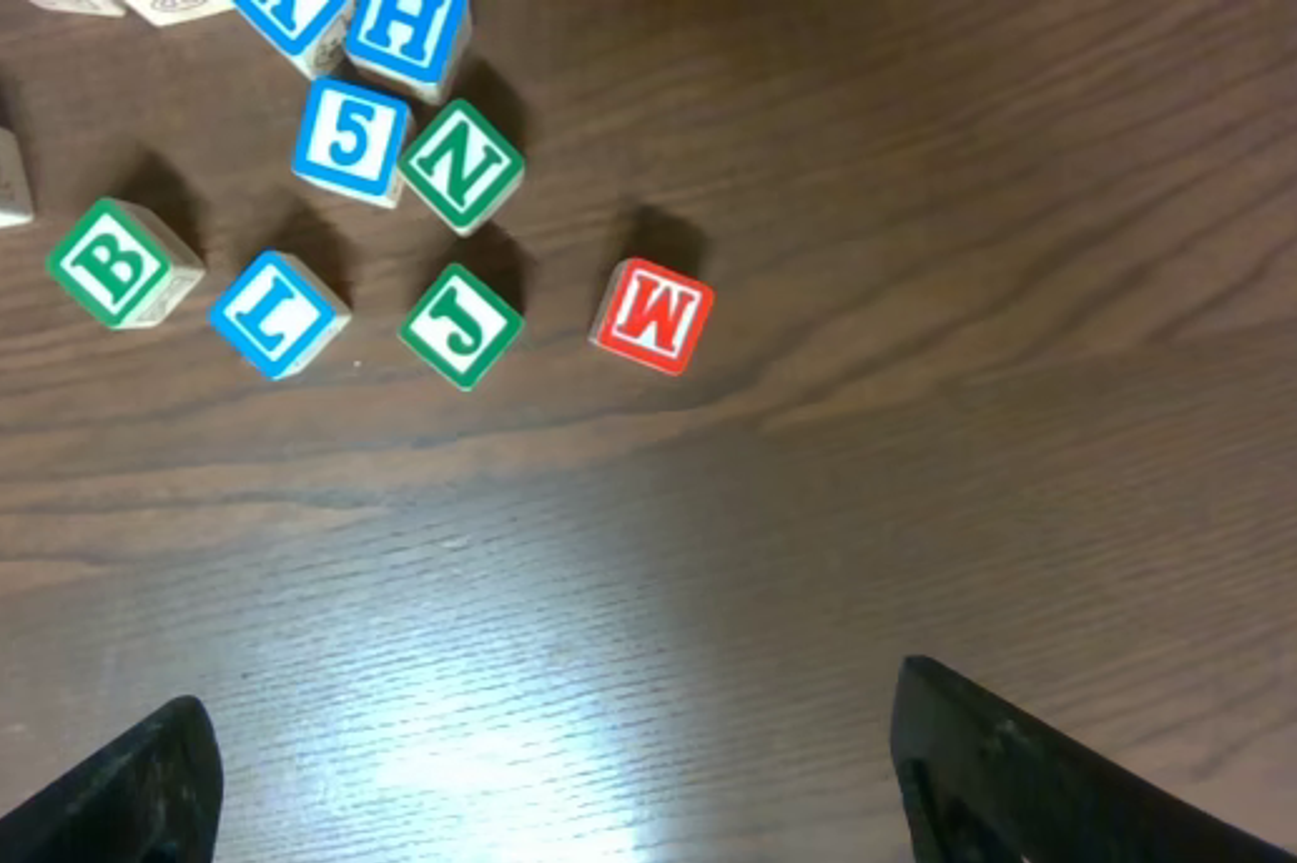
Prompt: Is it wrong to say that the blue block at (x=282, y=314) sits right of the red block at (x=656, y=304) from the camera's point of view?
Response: yes

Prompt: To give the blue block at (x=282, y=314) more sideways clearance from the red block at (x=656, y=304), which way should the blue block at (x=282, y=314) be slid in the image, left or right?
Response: left

